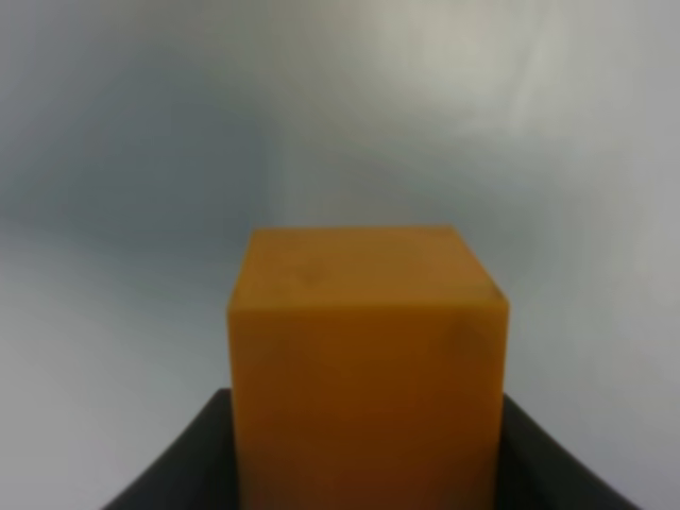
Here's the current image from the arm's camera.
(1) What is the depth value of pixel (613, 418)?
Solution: approx. 20.9cm
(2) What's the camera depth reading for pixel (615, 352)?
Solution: approx. 19.8cm
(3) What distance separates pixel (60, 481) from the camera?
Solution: approx. 22.5cm
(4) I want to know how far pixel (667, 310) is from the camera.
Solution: approx. 19.1cm
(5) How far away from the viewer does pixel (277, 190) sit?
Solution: approx. 17.7cm
